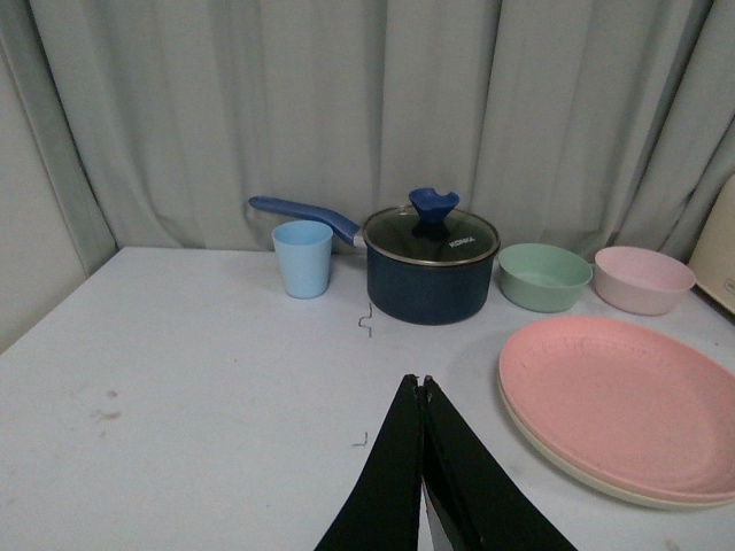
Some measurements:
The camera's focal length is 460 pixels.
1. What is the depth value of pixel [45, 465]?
38.3 cm.
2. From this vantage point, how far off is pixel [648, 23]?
50.2 cm.
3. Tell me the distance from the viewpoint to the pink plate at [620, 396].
44.8 cm.
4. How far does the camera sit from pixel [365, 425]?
42.0 cm.
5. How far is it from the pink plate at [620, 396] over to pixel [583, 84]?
36.1 cm.
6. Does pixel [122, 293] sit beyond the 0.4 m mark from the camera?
Yes.
